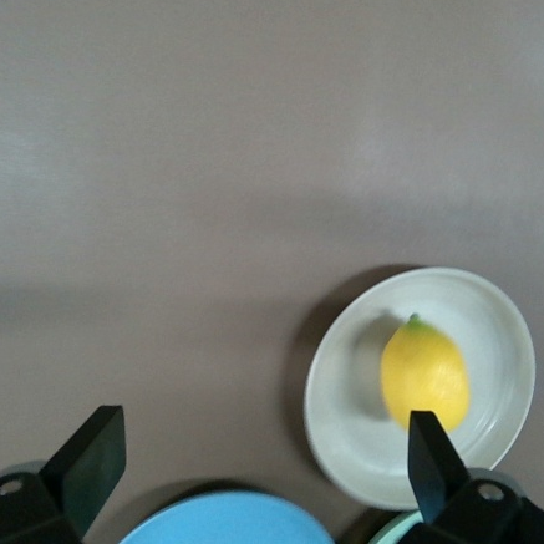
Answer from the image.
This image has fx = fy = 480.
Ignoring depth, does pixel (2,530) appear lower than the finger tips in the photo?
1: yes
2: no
1: yes
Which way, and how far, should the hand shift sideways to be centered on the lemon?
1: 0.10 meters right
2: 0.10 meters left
1: 0.10 meters right
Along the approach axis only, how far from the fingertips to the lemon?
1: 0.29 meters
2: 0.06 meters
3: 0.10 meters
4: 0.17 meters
4: 0.17 meters
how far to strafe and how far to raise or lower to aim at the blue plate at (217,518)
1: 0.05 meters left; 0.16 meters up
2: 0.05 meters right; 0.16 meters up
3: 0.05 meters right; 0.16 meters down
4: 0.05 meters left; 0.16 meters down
4: 0.05 meters left; 0.16 meters down
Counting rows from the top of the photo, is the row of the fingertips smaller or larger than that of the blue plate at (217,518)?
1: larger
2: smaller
2: smaller
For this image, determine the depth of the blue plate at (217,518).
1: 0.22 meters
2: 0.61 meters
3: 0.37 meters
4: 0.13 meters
3: 0.37 meters
